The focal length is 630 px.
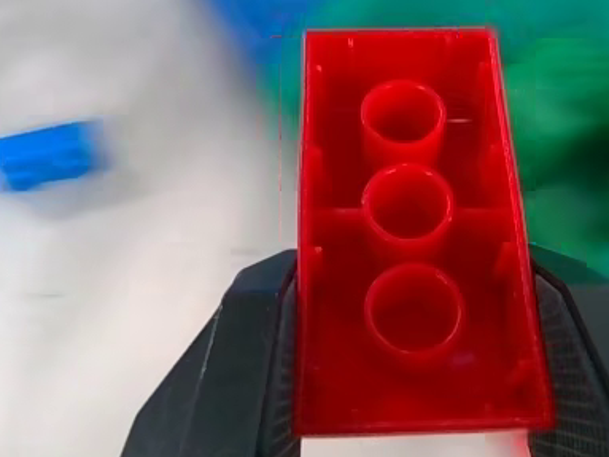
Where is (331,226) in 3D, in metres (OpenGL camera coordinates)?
(0.004, 0.000, -0.088)

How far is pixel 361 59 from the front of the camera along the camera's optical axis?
3.95 inches

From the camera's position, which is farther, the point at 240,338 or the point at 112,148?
the point at 112,148

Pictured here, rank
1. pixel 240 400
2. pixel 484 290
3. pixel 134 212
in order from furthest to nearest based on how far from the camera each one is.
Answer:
pixel 134 212, pixel 484 290, pixel 240 400

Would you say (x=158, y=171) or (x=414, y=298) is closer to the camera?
(x=414, y=298)

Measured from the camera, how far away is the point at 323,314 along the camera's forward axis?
87 mm

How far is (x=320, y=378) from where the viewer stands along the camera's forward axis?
0.082 meters

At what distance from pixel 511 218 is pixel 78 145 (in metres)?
0.159

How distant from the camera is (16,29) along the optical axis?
25.2 cm

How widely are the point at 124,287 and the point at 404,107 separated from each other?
126 millimetres

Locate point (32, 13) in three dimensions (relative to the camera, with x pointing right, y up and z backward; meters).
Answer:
(-0.106, 0.084, -0.256)

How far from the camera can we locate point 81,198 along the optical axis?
0.696 ft

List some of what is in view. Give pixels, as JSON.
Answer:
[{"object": "red block", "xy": [415, 233]}]

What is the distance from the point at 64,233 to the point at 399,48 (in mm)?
142

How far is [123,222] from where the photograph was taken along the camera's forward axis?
20.8 cm

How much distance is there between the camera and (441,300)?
0.276 ft

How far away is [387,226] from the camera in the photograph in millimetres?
94

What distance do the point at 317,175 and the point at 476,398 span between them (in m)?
0.038
